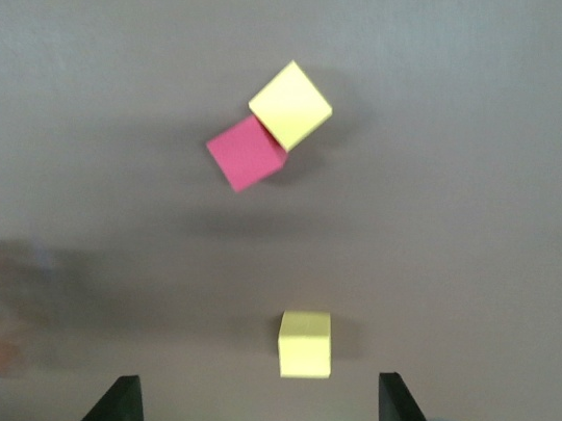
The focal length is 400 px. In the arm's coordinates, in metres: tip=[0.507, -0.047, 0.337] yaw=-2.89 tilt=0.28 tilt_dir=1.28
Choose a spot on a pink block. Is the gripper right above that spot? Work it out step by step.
Pink block: pixel (247, 152)
Where the gripper would land: (316, 185)
Offset right in the picture ≈ -0.069 m
Offset up in the picture ≈ 0.049 m
Picture right, in the arm's axes = (cos(yaw), sin(yaw)) = (cos(-2.89), sin(-2.89)) = (-0.969, -0.249)
Picture up, in the arm's axes = (-sin(yaw), cos(yaw)) = (0.249, -0.969)
Move = offset right × picture right + offset up × picture up = -0.069 × (-0.969, -0.249) + 0.049 × (0.249, -0.969) = (0.079, -0.030) m
New position = tip + move = (0.507, -0.047) + (0.079, -0.030) = (0.586, -0.077) m
Distance to move = √(0.079² + (-0.030)²) = 0.085 m
Lined up (within 0.02 m)? 0.085 ≥ 0.02, so no
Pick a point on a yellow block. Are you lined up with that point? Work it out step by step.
Yellow block: pixel (290, 107)
Where the gripper would land: (316, 185)
Offset right in the picture ≈ -0.022 m
Offset up in the picture ≈ 0.094 m
Picture right, in the arm's axes = (cos(yaw), sin(yaw)) = (cos(-2.89), sin(-2.89)) = (-0.969, -0.249)
Picture up, in the arm's axes = (-sin(yaw), cos(yaw)) = (0.249, -0.969)
Move = offset right × picture right + offset up × picture up = -0.022 × (-0.969, -0.249) + 0.094 × (0.249, -0.969) = (0.045, -0.086) m
New position = tip + move = (0.507, -0.047) + (0.045, -0.086) = (0.552, -0.133) m
Distance to move = √(0.045² + (-0.086)²) = 0.097 m
Lined up (within 0.02 m)? 0.097 ≥ 0.02, so no
